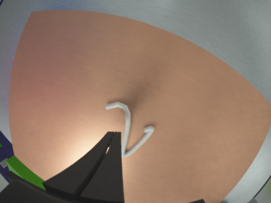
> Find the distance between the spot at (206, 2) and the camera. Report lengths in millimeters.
around 129 millimeters
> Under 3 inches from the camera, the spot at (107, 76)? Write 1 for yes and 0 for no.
0
